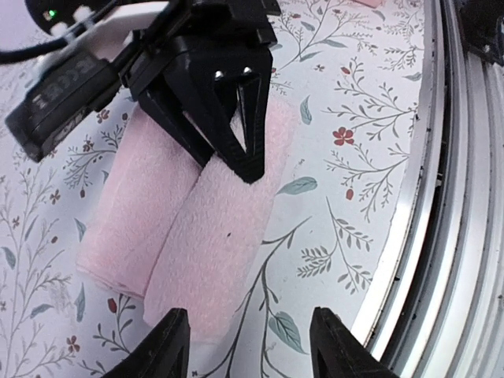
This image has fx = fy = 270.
With a tolerance of 30 mm, is the gripper pointed at the pink towel at (214, 239)?
Yes
Estimate how far from the lens the pink towel at (214, 239) is.
131 mm
